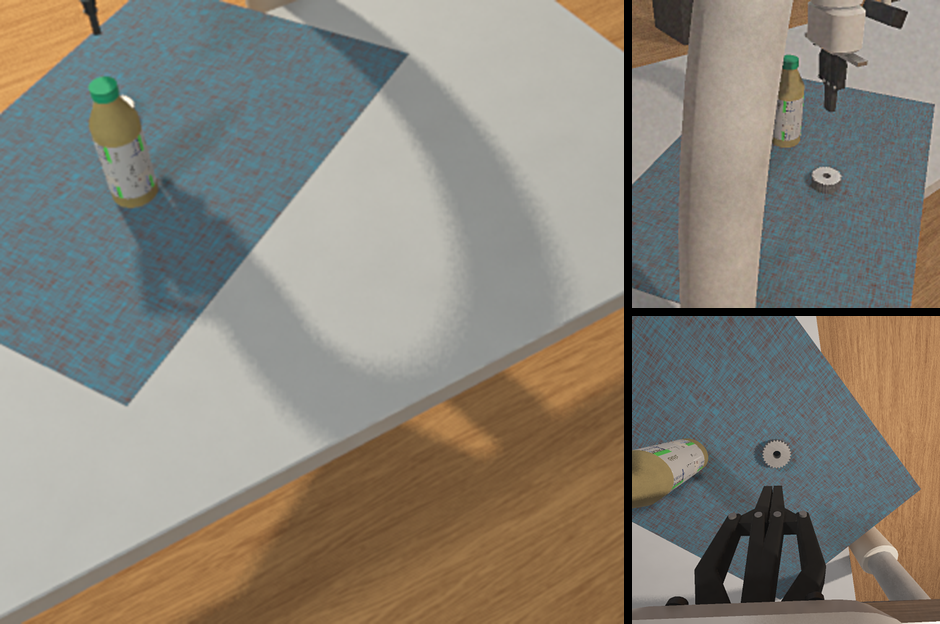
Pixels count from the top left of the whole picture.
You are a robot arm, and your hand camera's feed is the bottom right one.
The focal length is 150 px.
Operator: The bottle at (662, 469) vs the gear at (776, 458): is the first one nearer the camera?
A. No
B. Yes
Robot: B
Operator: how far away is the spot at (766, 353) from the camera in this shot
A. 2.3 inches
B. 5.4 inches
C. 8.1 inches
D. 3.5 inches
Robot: C
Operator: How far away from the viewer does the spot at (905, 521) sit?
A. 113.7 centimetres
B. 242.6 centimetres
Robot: A
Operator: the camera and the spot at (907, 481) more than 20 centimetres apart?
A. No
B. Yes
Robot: B
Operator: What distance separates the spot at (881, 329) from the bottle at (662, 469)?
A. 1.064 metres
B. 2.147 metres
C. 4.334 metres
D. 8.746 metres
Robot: A
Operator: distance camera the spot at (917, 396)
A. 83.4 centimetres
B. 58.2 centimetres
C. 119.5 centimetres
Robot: A
